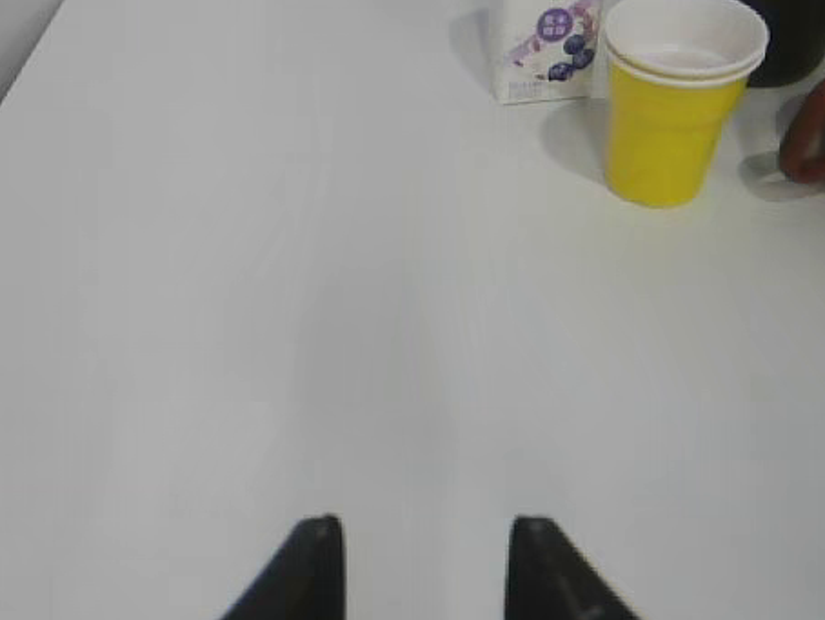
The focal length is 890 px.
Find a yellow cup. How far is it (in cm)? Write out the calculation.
Position in the image: (675, 95)
Edges: (607, 97), (740, 97)
Apparent size = 740 − 607 = 133 px
True size ≈ 5.8 cm
Distance = focal length × true size / apparent size = 890 × 5.8 / 133 = 38.8 cm
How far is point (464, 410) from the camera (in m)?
0.36
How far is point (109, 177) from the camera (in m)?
0.47
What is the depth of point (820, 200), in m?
0.45
